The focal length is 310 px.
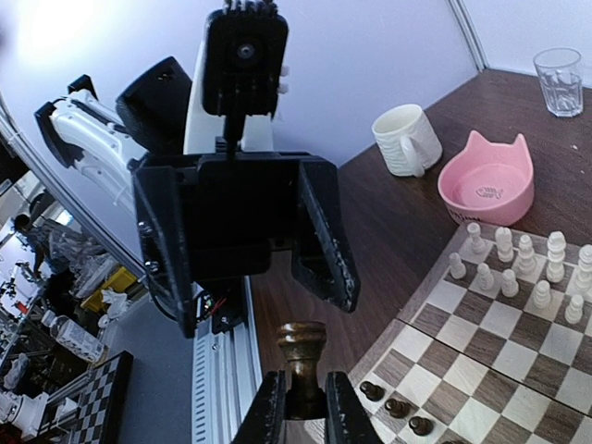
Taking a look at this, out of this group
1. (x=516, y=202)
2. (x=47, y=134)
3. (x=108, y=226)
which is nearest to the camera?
(x=516, y=202)

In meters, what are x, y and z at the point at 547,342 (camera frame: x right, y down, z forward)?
(0.197, 0.098, 0.184)

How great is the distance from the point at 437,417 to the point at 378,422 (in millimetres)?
52

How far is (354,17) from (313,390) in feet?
2.271

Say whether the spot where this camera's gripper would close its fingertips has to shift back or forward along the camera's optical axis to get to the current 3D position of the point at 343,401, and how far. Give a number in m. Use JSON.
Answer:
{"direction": "back", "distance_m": 0.020}

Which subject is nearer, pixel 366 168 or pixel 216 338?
pixel 216 338

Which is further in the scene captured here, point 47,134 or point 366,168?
point 366,168

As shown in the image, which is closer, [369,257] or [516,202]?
[516,202]

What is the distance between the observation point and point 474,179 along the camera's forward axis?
1.260 feet

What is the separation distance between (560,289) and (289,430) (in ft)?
0.983

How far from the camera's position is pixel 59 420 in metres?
0.488

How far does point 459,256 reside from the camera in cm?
27.3

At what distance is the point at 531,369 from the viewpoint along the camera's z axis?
17.8 cm

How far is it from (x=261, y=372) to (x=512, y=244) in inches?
13.03

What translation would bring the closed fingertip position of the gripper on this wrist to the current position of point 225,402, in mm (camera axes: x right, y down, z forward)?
(-100, 186, 264)

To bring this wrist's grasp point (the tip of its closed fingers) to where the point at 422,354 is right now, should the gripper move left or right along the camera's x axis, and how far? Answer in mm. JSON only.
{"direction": "right", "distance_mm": 107}

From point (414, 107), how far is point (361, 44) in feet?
0.789

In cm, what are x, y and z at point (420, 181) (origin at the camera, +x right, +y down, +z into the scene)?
(18.7, -5.9, 46.6)

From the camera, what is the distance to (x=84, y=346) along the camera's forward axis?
23.38 inches

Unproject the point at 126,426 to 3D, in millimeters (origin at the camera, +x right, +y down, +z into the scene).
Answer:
(-304, 361, 406)

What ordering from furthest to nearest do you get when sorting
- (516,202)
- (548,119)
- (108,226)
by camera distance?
1. (108,226)
2. (548,119)
3. (516,202)

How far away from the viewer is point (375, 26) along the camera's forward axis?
0.585 m

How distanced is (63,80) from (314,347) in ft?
2.343

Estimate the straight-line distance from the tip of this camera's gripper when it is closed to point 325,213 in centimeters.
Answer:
7.3

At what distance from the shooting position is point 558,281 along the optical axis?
0.209 meters

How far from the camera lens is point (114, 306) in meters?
0.762

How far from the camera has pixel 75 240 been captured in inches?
31.04
